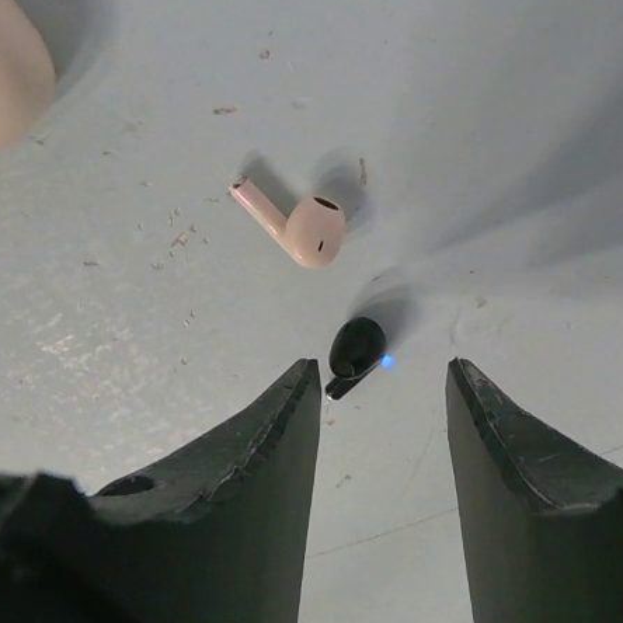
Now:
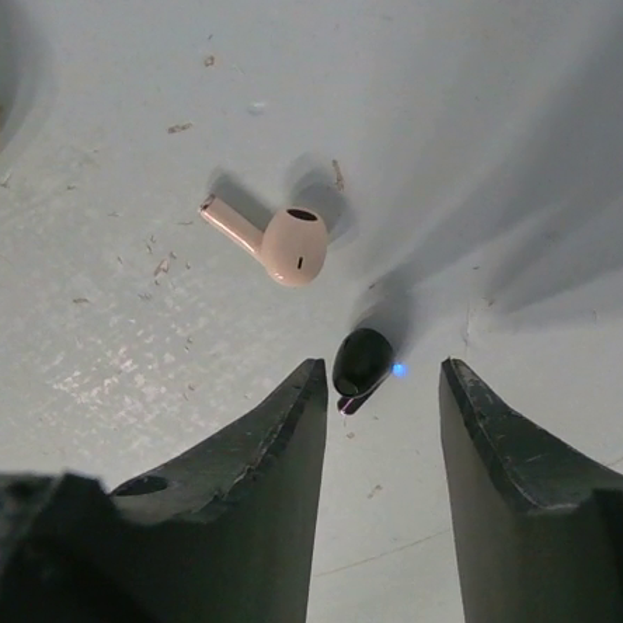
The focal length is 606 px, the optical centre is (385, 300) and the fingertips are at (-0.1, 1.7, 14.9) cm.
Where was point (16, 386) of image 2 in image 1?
[2, 344]
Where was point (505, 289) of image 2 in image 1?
[497, 292]
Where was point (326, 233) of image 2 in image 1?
[344, 224]
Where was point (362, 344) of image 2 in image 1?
[360, 332]
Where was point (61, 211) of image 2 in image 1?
[91, 174]
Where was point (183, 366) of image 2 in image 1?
[179, 339]
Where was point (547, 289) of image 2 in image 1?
[533, 296]
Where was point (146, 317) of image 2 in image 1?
[153, 287]
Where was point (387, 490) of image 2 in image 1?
[356, 480]
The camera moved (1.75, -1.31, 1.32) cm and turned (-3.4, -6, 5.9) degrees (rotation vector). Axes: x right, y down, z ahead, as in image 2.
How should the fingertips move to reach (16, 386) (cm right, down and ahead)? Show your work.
Match in image 1: (2, 344)
Lens distortion: small
Without the rotation = (2, 344) rotated by (3.4, 6, -5.9) degrees = (91, 340)
Disparity in x = 91 - 16 = 75 px
Pixels from centre = 91 - 385 = -294 px
Depth = (focal length * move right - pixels from centre * move ahead) / disparity = (606 * 1.75 - (-294) * 1.32) / 75 = (1060.5 - (-388.08)) / 75 = 1448.58 / 75 = 19.3 cm
Right of the camera: about -11.9 cm
Down from the camera: about 2.8 cm
From the fingertips = (right, down, depth) - fingertips = (-11.9, 2.8, 19.3) - (-0.1, 1.7, 14.9) = (-11.8, 1.1, 4.4) cm
If I closed now, would that point be between the fingertips? no
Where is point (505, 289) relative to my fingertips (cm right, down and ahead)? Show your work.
Match in image 1: (497, 292)
Lens distortion: small
Without the rotation = (497, 292) rotated by (3.4, 6, -5.9) degrees = (561, 240)
Disparity in x = 561 - 505 = 56 px
Pixels from centre = 561 - 385 = 176 px
Depth = (focal length * move right - pixels from centre * move ahead) / disparity = (606 * 1.75 - 176 * 1.32) / 56 = (1060.5 - 232.32) / 56 = 828.18 / 56 = 14.8 cm
Right of the camera = (x - centre x) * depth / focal length = (505 - 385) * 14.8 / 606 = 2.9 cm
Down from the camera = (y - centre y) * depth / focal length = (289 - 300) * 14.8 / 606 = -0.3 cm
From the fingertips = (right, down, depth) - fingertips = (2.9, -0.3, 14.8) - (-0.1, 1.7, 14.9) = (3.0, -2.0, -0.1) cm
If I closed now, would that point be between the fingertips? maybe
